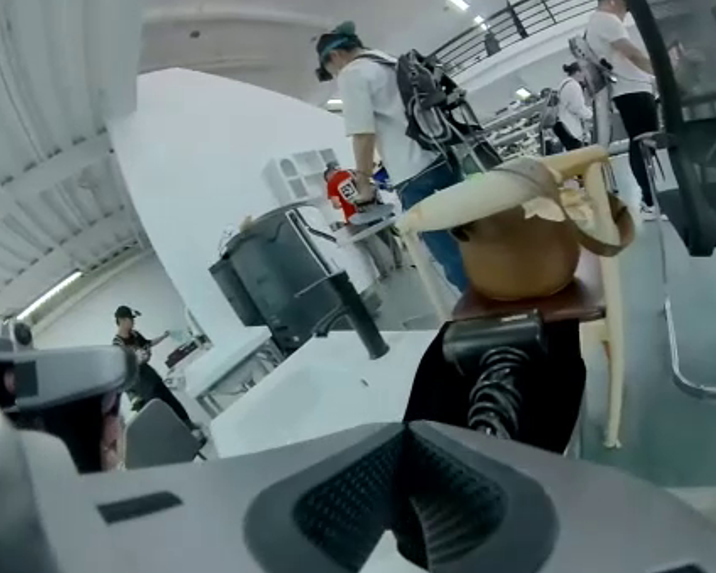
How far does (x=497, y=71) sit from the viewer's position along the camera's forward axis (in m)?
3.67

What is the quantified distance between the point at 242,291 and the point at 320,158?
7.744 feet

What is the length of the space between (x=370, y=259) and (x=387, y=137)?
225.2cm

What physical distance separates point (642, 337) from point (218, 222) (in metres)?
2.96

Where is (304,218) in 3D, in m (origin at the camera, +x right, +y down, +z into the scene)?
(-0.390, -0.487, 1.842)

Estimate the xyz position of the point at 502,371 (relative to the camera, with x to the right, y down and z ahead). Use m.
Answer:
(0.133, 0.080, 0.205)

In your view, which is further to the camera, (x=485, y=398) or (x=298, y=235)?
(x=298, y=235)

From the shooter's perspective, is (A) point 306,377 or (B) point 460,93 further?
(B) point 460,93

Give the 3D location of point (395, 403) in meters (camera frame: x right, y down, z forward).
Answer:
(0.056, 0.184, 0.373)

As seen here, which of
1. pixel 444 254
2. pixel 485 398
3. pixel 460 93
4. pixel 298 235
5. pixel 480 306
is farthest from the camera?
pixel 298 235

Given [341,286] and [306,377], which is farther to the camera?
[306,377]

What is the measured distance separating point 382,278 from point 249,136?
7.872 ft

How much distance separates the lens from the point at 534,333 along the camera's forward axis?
8.58 inches

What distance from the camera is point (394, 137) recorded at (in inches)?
35.18

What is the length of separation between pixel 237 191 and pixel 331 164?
58.87 inches

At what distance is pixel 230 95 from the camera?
2757 mm

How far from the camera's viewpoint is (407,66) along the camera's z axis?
0.75 m

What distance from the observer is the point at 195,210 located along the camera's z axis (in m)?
2.11

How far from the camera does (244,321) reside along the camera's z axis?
1991mm

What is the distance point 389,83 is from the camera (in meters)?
0.80

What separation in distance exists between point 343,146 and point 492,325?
4174 mm

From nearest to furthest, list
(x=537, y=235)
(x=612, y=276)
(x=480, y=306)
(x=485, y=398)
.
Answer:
1. (x=485, y=398)
2. (x=612, y=276)
3. (x=537, y=235)
4. (x=480, y=306)

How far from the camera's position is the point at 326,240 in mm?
1934
